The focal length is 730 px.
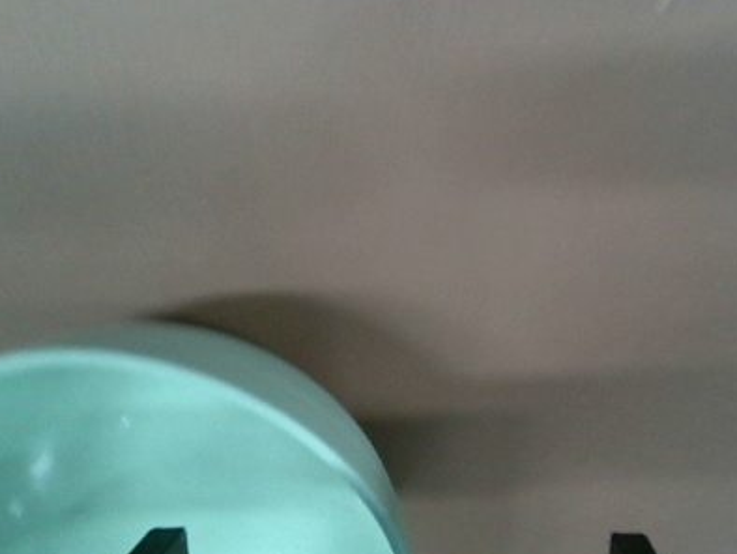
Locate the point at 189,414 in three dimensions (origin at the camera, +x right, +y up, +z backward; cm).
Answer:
(-5.1, -4.0, -21.7)

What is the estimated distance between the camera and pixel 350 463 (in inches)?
6.26

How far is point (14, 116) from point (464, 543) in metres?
0.18

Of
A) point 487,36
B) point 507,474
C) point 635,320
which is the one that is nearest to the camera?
point 487,36

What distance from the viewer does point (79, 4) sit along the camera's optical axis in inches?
7.17

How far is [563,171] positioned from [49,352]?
127mm

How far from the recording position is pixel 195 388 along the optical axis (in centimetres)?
21.3

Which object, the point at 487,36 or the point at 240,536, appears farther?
the point at 240,536

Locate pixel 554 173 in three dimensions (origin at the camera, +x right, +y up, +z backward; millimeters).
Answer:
(48, 27, -181)

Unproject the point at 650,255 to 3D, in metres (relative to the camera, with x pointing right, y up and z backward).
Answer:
(0.075, 0.006, -0.185)

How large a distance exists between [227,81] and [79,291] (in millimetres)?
74

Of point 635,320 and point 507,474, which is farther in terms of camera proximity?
point 507,474

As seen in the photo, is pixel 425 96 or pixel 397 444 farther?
pixel 397 444

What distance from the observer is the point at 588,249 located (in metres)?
0.19

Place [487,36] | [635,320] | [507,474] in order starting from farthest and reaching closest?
[507,474] > [635,320] > [487,36]

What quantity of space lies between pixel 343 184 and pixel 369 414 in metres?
0.07

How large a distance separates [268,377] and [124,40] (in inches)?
3.51

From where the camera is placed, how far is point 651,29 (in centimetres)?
16.6

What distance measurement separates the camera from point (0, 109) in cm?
19.4

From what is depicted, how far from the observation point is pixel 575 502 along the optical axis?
21.6 cm

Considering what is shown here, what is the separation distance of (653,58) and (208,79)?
109 millimetres

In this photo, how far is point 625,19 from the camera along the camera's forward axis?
16.6 centimetres

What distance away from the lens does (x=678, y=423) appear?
0.20m
